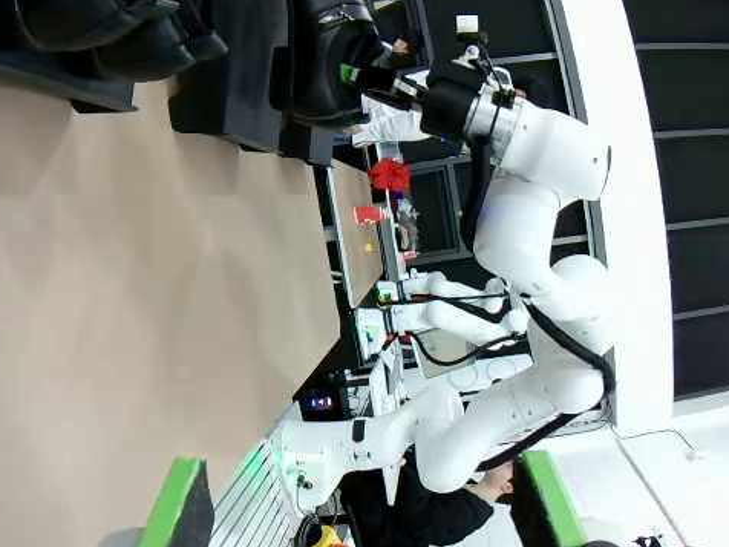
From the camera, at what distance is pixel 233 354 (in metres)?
0.660

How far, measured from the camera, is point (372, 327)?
2.332 metres

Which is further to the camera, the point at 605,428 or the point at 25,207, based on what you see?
the point at 605,428

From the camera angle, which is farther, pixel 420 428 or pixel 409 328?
pixel 409 328

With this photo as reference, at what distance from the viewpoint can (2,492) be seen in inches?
10.30

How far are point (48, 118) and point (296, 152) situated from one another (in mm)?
651

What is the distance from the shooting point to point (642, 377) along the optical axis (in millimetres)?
4517

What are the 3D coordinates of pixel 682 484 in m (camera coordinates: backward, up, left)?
(-3.511, -1.557, -2.411)

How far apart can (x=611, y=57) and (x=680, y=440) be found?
10.899 ft

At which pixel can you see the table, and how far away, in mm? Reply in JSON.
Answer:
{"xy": [63, 322], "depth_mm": 358}

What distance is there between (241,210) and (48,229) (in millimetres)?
421

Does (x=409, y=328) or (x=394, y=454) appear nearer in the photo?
(x=394, y=454)

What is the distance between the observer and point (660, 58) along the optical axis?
13.566 ft

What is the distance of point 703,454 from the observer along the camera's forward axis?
3801 mm

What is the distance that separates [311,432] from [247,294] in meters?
0.506

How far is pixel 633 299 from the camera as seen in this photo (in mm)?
4441

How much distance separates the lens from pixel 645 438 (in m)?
4.305

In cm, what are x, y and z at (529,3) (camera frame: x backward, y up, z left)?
(-448.9, 245.5, -147.2)
